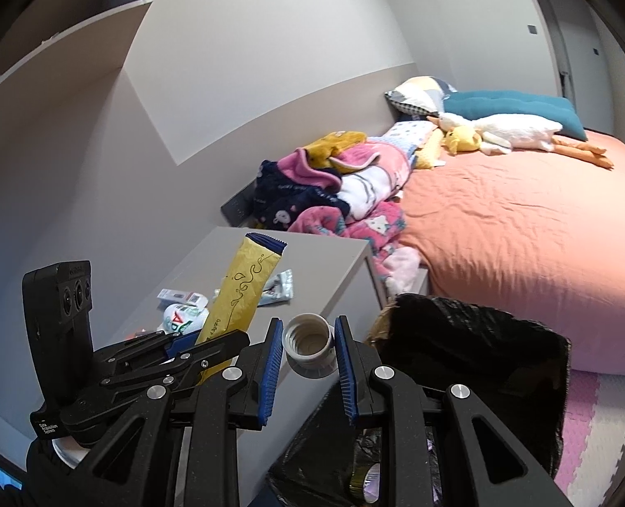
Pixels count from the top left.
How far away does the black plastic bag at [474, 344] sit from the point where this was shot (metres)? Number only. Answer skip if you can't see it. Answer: 0.323
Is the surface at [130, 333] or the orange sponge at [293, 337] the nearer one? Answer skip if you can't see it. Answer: skip
